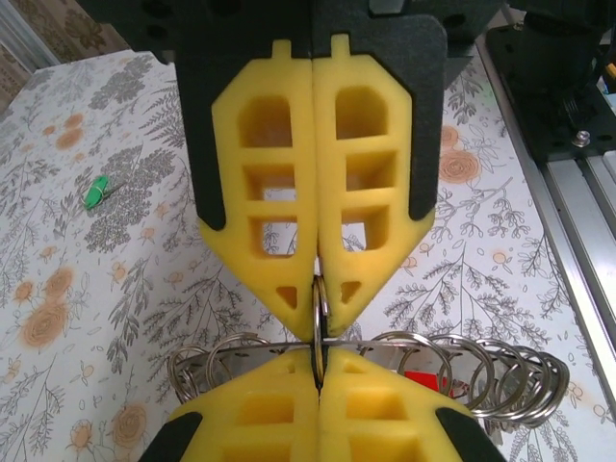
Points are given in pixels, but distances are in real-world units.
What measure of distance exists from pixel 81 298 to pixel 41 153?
275mm

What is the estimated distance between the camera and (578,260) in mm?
266

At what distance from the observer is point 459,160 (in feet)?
1.108

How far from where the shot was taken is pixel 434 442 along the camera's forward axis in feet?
0.182

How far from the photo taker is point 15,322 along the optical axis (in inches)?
13.73

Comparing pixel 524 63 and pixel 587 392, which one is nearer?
pixel 587 392

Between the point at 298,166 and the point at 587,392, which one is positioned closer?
the point at 298,166

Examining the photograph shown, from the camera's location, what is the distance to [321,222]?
0.081 metres

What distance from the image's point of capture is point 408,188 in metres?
0.080

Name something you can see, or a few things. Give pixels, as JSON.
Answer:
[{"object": "thin keyring", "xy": [320, 322]}]

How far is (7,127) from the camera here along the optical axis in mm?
566

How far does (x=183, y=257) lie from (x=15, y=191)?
0.292m

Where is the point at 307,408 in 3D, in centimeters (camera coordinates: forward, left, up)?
(6.5, 0.1, -3.1)

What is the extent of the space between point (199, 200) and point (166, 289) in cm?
27.9

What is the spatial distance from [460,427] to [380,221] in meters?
0.044

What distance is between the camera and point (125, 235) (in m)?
0.380

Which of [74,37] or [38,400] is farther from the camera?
[74,37]

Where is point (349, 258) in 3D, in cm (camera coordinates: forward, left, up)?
(8.3, -0.9, -0.6)
